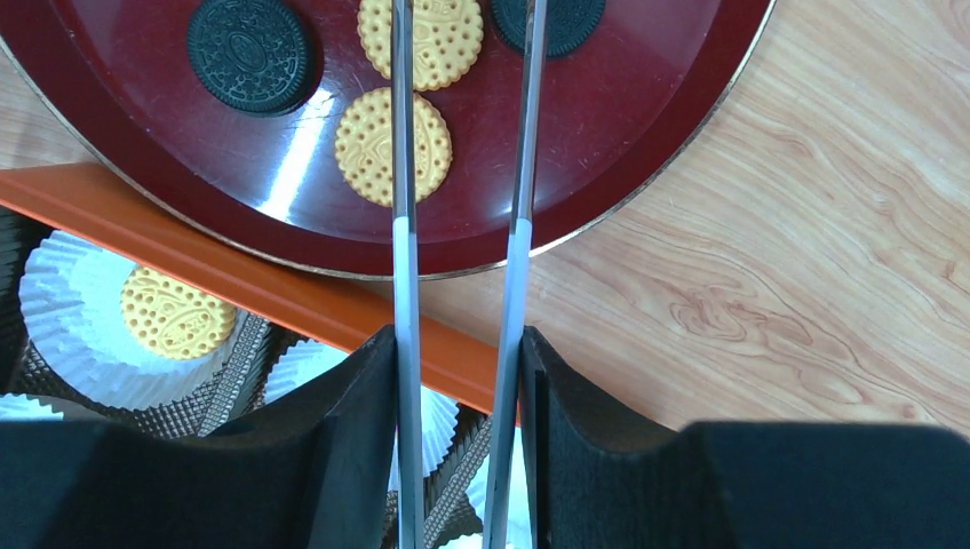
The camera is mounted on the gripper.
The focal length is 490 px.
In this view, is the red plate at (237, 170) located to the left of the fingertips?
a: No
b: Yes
b: Yes
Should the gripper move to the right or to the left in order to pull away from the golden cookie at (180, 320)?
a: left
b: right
b: right
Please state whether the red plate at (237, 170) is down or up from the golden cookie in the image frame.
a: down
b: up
b: up
